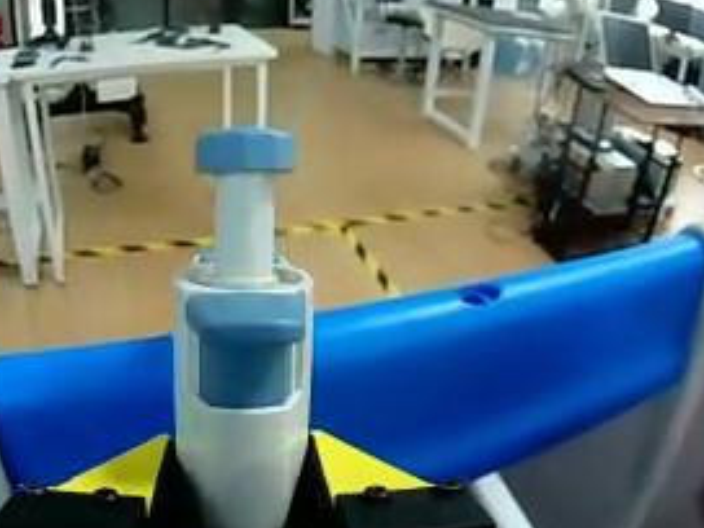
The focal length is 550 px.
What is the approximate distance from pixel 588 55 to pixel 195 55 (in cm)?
193.1

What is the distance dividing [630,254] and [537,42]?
5113mm

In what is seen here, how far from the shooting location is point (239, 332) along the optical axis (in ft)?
0.293

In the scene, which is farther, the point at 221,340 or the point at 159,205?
the point at 159,205

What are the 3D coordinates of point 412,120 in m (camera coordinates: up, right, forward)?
(0.900, 0.407, 3.410)

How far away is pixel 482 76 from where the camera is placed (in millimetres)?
2894

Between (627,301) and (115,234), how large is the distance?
2.066 m

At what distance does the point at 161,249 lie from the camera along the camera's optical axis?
1.932 meters

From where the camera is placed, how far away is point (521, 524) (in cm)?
36.5

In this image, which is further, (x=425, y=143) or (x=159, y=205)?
(x=425, y=143)

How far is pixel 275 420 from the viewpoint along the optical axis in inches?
3.74

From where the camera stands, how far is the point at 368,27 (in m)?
4.226

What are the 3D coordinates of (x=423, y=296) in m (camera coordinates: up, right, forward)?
(-0.009, 0.020, 0.152)

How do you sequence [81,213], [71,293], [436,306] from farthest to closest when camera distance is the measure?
[81,213]
[71,293]
[436,306]

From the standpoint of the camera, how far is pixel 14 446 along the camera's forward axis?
103mm

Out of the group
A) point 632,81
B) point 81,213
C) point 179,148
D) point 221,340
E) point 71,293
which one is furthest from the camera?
point 179,148

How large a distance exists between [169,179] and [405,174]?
1143mm

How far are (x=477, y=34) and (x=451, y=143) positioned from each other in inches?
53.17

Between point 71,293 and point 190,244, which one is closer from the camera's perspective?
point 71,293

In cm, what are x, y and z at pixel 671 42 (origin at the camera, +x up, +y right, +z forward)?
(198.9, 318.8, 432.7)

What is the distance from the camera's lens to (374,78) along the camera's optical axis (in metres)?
4.160

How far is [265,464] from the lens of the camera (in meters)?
0.096

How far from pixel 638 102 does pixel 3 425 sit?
207.4 cm
